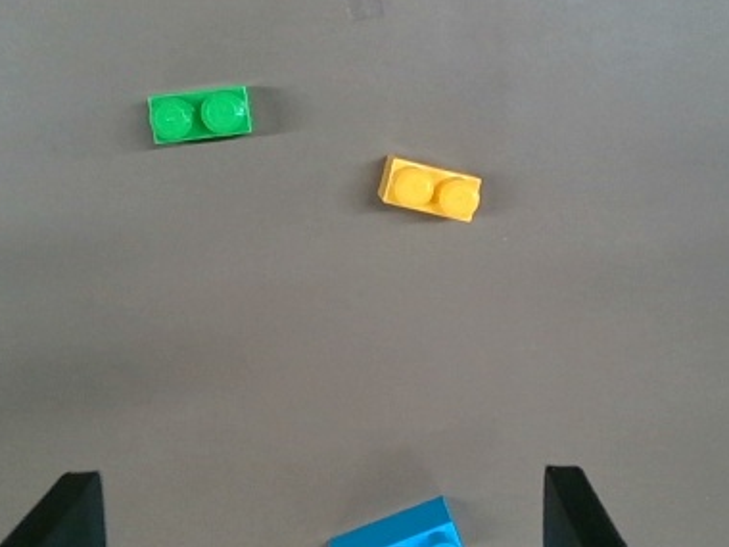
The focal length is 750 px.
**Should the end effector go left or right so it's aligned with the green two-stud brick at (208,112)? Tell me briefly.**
Confirmed: left.

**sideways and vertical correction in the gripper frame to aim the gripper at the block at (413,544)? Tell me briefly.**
Shift 3.8cm right and 21.3cm down.

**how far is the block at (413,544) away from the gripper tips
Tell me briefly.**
Approximately 40.9cm.

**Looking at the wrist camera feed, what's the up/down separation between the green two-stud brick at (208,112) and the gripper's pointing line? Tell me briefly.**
9.2cm up relative to the gripper axis.

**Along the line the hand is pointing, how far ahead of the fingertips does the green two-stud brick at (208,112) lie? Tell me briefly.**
Around 31.1cm to go.

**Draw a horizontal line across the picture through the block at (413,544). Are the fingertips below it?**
No.

